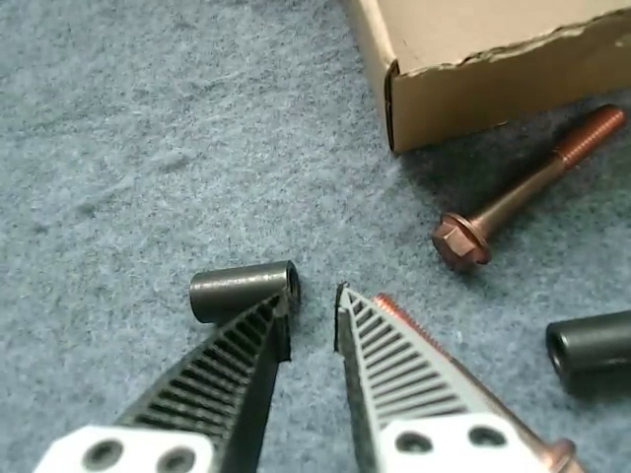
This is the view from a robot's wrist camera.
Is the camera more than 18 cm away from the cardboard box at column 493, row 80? no
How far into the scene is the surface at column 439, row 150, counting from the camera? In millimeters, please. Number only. 159
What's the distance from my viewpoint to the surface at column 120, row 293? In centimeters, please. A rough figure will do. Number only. 17
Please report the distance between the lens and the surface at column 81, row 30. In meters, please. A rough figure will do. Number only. 0.21
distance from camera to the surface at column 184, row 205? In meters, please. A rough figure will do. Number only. 0.17
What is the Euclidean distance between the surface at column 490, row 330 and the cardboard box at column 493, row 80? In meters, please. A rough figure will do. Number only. 0.07
